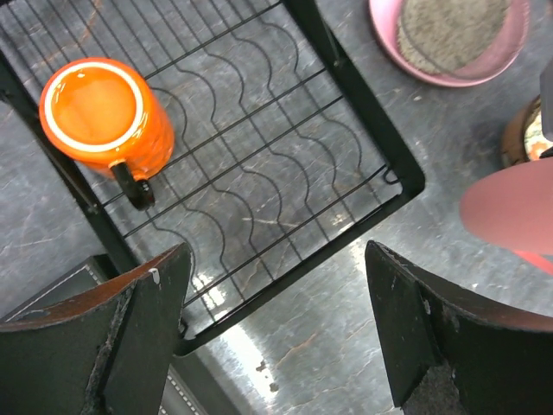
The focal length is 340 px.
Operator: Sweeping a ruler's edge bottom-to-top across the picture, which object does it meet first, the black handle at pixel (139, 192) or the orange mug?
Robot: The black handle.
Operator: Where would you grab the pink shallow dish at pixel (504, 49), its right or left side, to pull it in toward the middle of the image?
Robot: Left.
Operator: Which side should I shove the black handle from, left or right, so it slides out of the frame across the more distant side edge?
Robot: Left.
